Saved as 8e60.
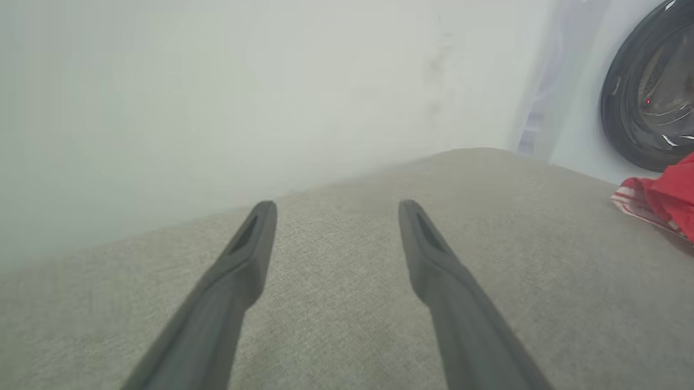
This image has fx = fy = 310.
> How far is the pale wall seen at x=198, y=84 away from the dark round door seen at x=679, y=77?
1.051 m
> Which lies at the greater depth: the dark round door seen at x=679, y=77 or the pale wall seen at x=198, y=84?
the dark round door
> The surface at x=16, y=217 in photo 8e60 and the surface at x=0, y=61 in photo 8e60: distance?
0.153 m
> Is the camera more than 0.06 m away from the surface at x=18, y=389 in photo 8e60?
yes
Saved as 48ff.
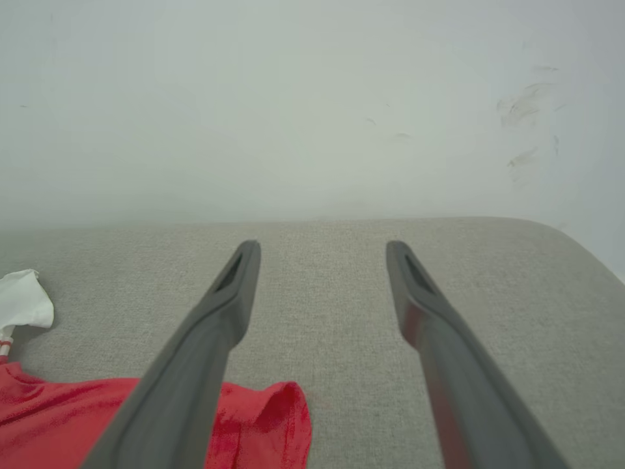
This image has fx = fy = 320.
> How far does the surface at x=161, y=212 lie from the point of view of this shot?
0.634 m
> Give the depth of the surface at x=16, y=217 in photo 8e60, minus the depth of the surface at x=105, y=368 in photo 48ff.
0.046 m
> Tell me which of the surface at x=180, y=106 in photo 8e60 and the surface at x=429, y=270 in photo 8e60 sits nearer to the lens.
the surface at x=429, y=270 in photo 8e60
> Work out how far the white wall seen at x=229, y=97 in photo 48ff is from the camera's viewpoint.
0.509 m
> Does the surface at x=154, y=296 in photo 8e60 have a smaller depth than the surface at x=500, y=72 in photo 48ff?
yes
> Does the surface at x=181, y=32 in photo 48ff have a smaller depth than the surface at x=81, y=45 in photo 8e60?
no
